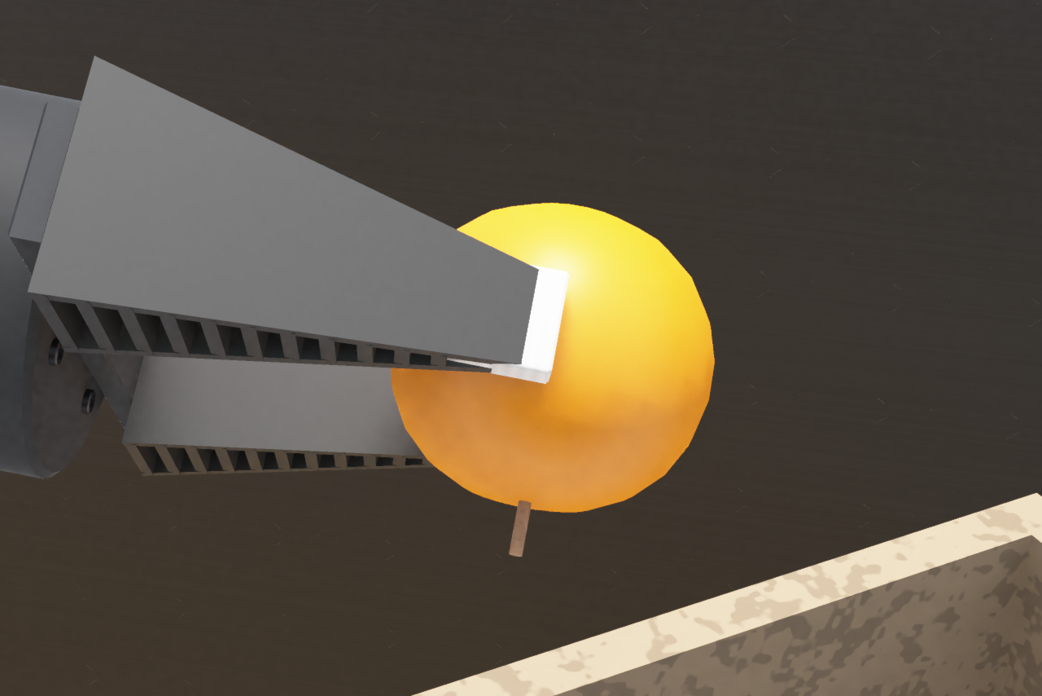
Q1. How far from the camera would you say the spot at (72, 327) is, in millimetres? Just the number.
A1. 280

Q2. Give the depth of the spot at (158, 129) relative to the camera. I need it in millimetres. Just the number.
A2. 273

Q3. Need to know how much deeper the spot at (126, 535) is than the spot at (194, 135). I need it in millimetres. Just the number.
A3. 502

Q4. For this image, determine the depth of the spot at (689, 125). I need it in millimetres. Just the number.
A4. 622

